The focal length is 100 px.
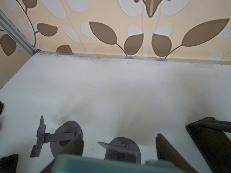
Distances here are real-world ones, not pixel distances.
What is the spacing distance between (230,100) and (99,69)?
0.416 metres

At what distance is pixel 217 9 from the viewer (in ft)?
0.782

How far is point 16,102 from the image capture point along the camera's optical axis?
0.360 meters

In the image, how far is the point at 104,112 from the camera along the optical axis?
0.958 feet

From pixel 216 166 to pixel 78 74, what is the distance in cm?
44.4

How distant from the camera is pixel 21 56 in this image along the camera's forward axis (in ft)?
1.700

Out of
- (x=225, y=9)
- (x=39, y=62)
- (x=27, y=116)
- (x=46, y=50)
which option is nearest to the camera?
(x=225, y=9)

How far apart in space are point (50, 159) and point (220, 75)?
539mm

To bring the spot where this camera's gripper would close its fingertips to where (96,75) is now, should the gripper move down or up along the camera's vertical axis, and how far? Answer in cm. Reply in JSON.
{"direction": "up", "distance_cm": 8.8}

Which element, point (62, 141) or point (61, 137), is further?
point (62, 141)

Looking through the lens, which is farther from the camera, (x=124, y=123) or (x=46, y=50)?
(x=46, y=50)

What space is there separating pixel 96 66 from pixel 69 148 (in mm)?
346

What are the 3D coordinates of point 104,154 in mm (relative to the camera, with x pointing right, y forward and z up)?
(-26, 238, -152)

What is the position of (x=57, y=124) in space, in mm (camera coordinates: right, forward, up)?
(-168, 295, -104)

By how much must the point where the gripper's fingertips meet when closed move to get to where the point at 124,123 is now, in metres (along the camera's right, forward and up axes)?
(0.022, 0.171, -0.046)

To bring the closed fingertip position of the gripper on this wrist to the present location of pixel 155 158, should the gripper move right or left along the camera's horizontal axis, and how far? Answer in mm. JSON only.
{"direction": "right", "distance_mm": 86}

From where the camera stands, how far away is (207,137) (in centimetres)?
21.5

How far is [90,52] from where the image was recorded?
1.539 ft

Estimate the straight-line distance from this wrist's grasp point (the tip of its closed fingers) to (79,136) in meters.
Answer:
0.036

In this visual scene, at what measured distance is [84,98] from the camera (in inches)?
12.91

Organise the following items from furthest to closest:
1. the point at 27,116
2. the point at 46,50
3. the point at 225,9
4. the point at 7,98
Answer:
1. the point at 46,50
2. the point at 7,98
3. the point at 27,116
4. the point at 225,9

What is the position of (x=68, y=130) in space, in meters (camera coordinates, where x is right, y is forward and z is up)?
(-0.130, 0.279, -0.113)

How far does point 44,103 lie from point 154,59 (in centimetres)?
43.4

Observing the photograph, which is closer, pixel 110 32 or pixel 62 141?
pixel 62 141

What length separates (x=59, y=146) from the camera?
0.261m

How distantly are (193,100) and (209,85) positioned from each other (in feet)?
0.255

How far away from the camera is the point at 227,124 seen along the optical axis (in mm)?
165
